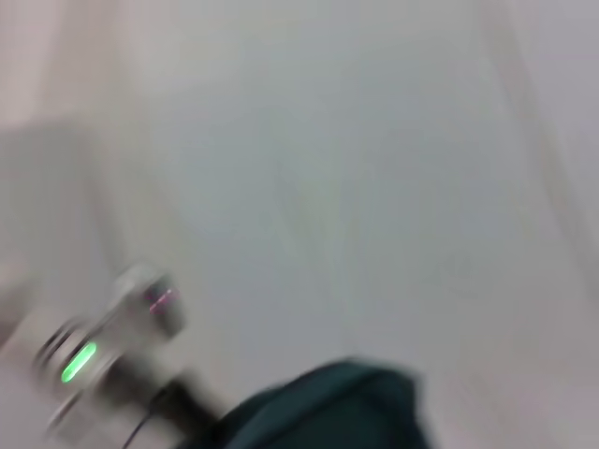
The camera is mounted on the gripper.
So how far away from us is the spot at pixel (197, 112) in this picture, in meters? It's 0.942 m away.
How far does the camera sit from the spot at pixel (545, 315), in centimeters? Roughly 56.6 cm.
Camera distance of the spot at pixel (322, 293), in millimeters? 796 mm or so.
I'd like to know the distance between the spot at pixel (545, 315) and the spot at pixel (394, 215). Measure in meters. They're about 0.197 m apart.
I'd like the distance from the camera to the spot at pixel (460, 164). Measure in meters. The spot at pixel (460, 164) sits about 0.596 m away.
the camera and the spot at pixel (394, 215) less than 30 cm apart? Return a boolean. False
